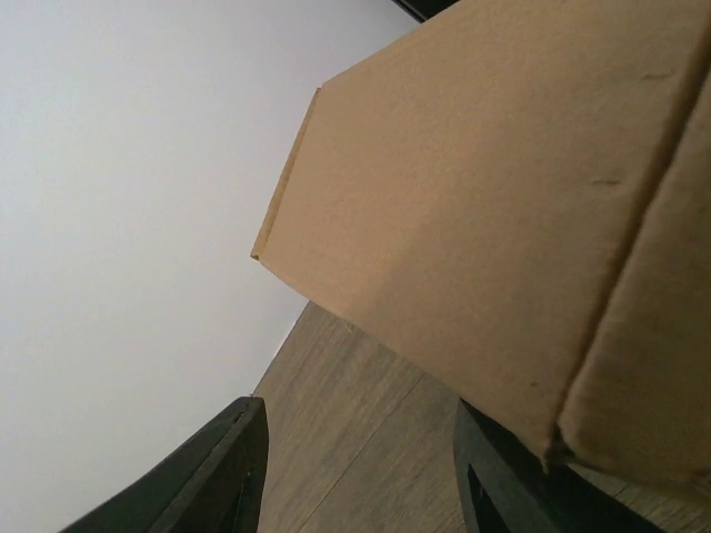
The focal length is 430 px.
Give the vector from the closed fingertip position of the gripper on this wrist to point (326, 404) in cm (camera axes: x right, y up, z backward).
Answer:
(-2.1, -6.4, -21.3)

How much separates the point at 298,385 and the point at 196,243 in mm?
154

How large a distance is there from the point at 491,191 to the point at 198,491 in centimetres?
7.0

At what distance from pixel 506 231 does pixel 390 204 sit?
4.3cm

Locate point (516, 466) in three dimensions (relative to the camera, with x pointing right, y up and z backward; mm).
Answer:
(24, -29, -62)

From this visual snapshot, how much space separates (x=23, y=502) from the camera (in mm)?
471

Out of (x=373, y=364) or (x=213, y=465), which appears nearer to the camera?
(x=213, y=465)

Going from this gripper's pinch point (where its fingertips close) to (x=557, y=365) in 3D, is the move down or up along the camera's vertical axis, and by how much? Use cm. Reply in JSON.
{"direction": "up", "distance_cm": 2.0}

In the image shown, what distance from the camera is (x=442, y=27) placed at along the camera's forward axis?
122 mm

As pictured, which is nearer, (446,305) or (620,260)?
(620,260)

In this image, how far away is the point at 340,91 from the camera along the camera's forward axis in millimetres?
181

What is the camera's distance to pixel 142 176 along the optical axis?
345mm

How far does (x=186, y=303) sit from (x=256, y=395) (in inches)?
4.41

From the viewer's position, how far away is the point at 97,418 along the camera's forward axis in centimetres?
44.3

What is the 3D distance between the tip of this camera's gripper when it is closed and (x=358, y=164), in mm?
81

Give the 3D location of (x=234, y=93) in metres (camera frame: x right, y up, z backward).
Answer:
(-0.092, 0.134, -0.334)

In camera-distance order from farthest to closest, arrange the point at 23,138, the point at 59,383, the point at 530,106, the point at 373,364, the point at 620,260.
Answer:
the point at 59,383
the point at 23,138
the point at 373,364
the point at 530,106
the point at 620,260

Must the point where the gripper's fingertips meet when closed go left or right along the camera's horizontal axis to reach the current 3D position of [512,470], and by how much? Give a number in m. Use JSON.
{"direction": "right", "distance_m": 0.021}

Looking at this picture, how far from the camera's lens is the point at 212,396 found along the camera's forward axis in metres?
0.47

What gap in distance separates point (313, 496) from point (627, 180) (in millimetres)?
279

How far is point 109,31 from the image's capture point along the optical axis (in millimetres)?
295

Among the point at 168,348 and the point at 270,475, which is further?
the point at 168,348

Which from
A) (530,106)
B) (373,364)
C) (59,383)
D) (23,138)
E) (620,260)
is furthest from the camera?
(59,383)

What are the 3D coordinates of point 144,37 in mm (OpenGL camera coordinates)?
(-147, 161, -302)

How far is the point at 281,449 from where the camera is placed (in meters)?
0.34

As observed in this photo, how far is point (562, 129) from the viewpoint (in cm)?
7.2

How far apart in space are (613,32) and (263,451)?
103 mm
